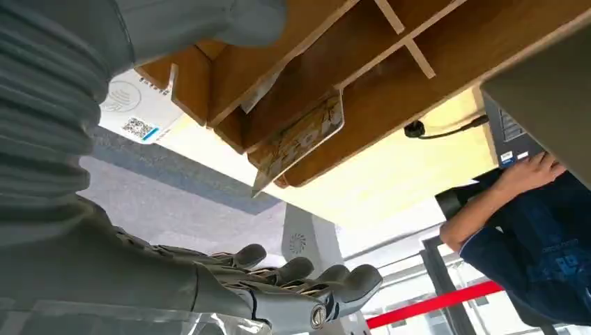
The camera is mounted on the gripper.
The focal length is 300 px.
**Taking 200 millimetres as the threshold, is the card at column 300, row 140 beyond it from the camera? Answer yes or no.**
No.

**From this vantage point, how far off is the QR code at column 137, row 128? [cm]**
26.4 centimetres.

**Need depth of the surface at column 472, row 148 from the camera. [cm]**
44.8 centimetres.

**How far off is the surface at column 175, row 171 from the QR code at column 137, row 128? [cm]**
139.8 centimetres.

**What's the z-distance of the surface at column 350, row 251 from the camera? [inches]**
123.9 inches.

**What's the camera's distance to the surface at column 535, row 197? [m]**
0.677 metres.

